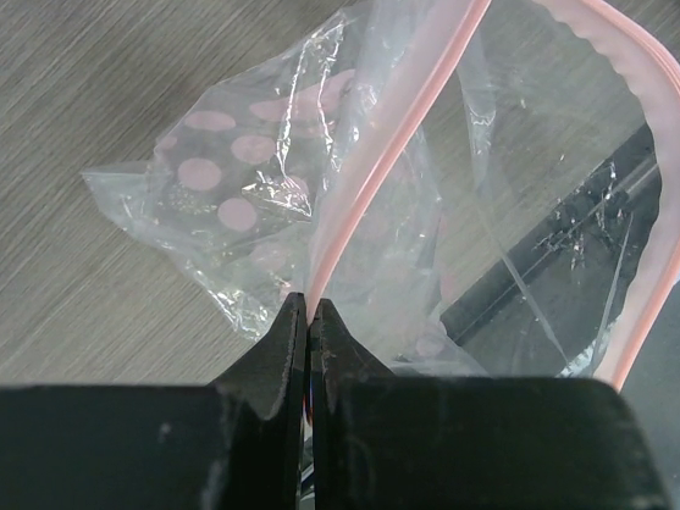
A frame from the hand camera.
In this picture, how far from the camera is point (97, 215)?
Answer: The camera sees point (97, 215) at a depth of 30.7 centimeters.
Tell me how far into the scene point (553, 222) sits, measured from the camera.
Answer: In this image, the depth of point (553, 222) is roughly 42.3 centimeters.
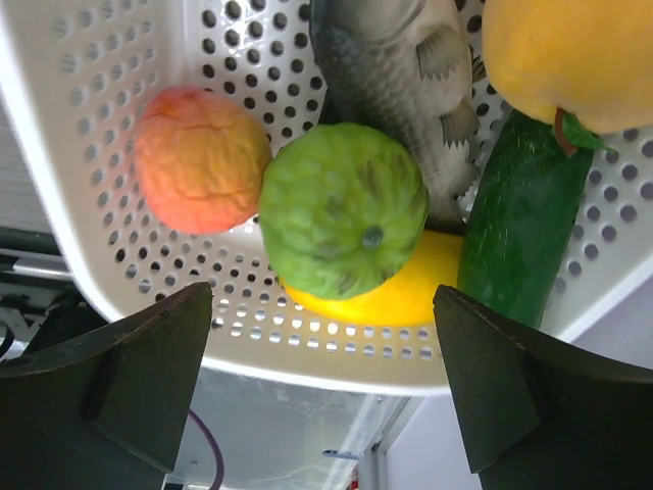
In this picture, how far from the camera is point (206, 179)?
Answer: The camera sees point (206, 179) at a depth of 17.3 centimeters.
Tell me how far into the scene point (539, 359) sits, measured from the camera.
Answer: In this image, the depth of point (539, 359) is roughly 7.7 centimeters.
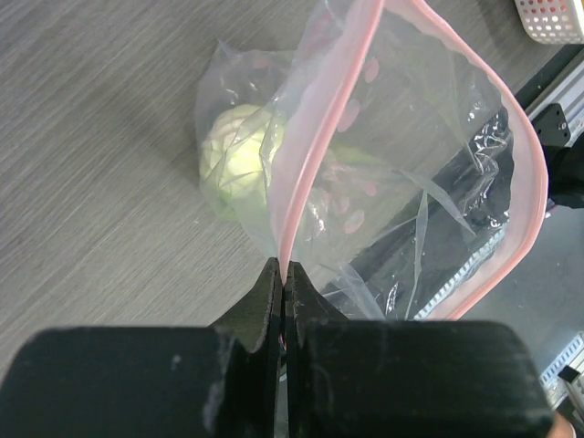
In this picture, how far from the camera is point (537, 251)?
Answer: The camera sees point (537, 251) at a depth of 57.9 centimeters.
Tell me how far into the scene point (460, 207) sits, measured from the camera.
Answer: In this image, the depth of point (460, 207) is roughly 49.4 centimeters.
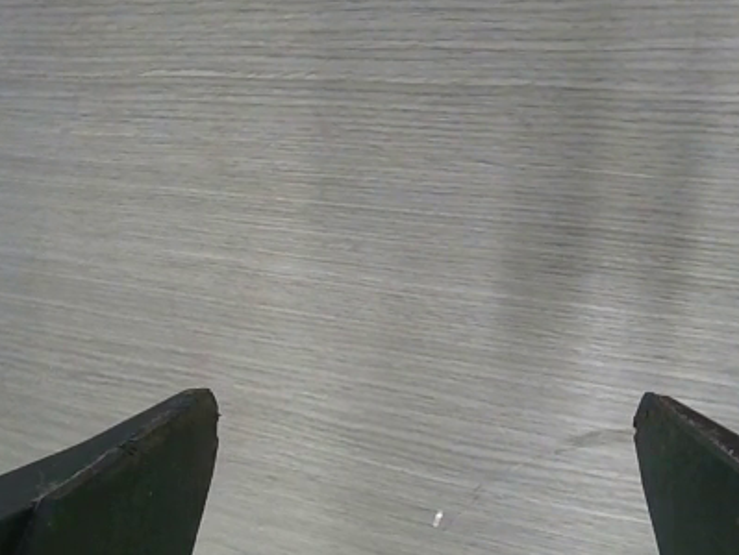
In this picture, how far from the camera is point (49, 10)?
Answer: The camera sees point (49, 10) at a depth of 37.4 centimeters.
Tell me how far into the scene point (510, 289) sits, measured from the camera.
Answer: In this image, the depth of point (510, 289) is roughly 29.3 centimeters.
